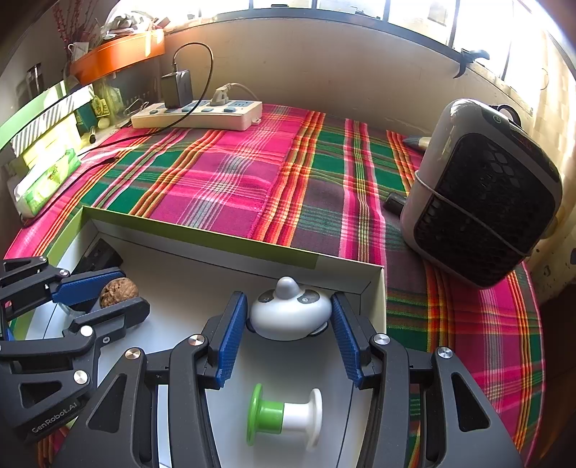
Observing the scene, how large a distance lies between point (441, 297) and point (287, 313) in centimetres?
12.8

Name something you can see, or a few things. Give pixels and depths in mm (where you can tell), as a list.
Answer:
- grey heater (482, 190)
- green-and-white spool (284, 415): 73 mm
- walnut (118, 291): 104 mm
- white panda-faced toy (289, 314): 102 mm
- power strip (198, 115): 275 mm

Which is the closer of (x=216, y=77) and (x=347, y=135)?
(x=347, y=135)

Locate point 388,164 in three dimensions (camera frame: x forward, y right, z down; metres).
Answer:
(0.256, 0.134, -0.101)

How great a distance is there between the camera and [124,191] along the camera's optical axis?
19.4 cm

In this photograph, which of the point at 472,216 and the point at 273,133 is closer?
the point at 472,216

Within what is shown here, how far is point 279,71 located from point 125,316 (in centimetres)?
48.2

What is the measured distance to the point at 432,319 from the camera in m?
0.129

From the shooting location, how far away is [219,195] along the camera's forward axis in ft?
0.629

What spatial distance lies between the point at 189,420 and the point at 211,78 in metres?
0.574

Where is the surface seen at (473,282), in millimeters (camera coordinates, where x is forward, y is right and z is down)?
(131, 153, 33)

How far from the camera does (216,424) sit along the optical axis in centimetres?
8.4

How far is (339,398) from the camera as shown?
98mm

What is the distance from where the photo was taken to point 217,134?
27.2cm

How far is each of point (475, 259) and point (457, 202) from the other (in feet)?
0.163

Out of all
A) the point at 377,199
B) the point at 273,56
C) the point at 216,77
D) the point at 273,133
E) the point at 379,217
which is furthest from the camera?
the point at 216,77

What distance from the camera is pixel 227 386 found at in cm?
10.0

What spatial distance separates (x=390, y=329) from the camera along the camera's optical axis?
12.6cm
